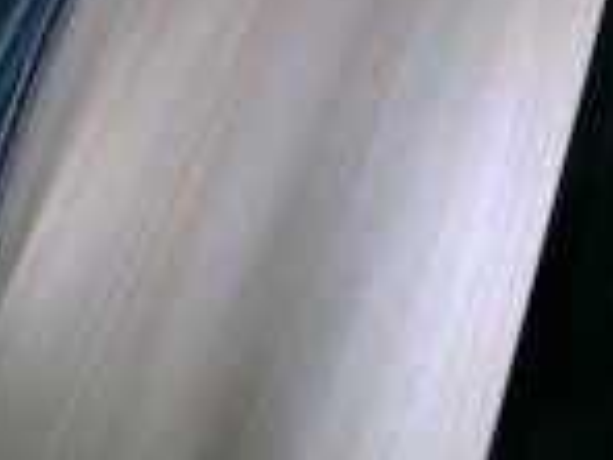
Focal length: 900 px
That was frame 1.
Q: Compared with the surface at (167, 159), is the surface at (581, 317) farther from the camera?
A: yes
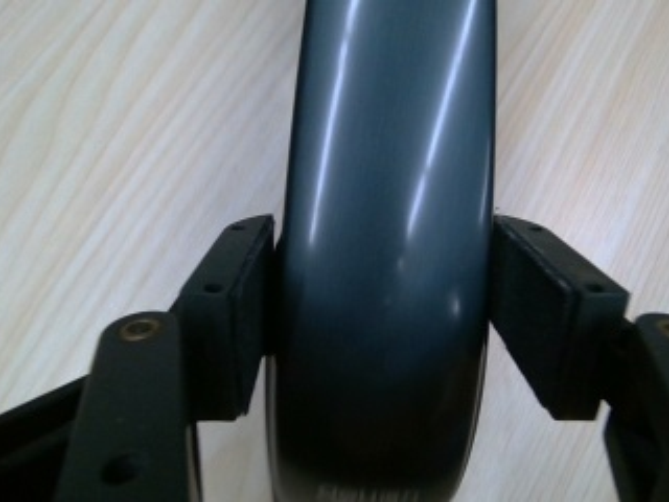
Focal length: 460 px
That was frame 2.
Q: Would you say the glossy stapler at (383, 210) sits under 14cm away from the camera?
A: yes
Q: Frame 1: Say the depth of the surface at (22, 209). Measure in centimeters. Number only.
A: 18.6
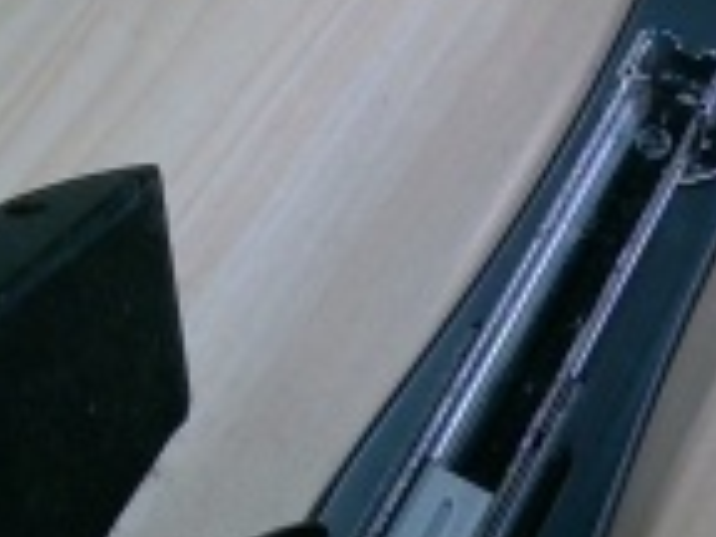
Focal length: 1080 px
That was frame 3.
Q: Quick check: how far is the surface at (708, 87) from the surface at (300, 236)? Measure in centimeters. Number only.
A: 9.5
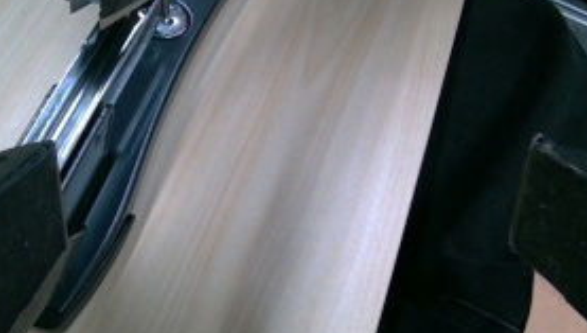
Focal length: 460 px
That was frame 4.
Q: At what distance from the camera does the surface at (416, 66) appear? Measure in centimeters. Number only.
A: 24.2
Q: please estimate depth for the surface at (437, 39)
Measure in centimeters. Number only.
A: 25.2
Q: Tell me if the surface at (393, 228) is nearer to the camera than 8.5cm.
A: no
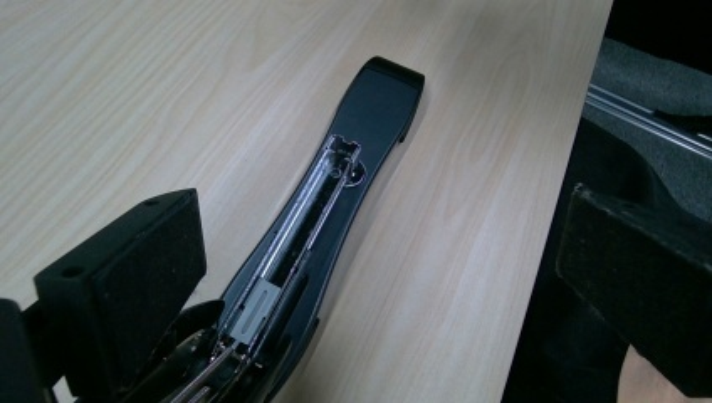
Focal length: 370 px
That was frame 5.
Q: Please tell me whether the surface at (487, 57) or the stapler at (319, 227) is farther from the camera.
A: surface at (487, 57)
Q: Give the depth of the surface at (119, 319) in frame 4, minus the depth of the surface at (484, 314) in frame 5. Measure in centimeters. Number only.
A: -4.5
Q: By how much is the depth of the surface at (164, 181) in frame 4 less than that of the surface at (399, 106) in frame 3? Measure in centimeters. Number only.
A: 5.2
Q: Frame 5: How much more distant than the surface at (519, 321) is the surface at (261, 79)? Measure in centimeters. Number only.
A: 5.3
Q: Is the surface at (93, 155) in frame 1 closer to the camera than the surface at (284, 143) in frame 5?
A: yes
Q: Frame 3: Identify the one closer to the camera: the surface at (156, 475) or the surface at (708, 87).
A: surface at (708, 87)
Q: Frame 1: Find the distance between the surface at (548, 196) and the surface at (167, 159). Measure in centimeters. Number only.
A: 8.7
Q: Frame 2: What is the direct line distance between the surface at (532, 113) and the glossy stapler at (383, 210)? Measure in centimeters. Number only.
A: 11.6
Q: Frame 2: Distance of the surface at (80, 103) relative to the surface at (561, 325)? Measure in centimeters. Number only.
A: 17.5
